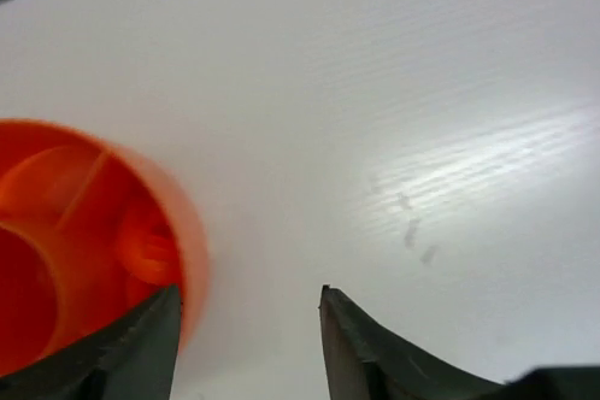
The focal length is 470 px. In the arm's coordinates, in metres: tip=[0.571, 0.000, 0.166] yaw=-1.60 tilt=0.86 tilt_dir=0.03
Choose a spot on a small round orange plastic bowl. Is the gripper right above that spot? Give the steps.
Small round orange plastic bowl: at (28, 230)
Spot straight below the gripper: (275, 266)
Gap right in the picture ≈ -0.091 m
Gap up in the picture ≈ 0.023 m
Picture right, in the arm's axes = (cos(yaw), sin(yaw)) = (cos(-1.60), sin(-1.60)) = (-0.029, -1.000)
Picture up, in the arm's axes = (-sin(yaw), cos(yaw)) = (1.000, -0.029)
Move = gap right * picture right + gap up * picture up = -0.091 * (-0.029, -1.000) + 0.023 * (1.000, -0.029) = (0.026, 0.090) m
Goal = tip + move = (0.571, 0.000) + (0.026, 0.090) = (0.597, 0.090) m
Length of the move = sqrt(0.026^2 + 0.090^2) = 0.094 m
Lined up (within 0.02 m)? 0.094 >= 0.02, so no
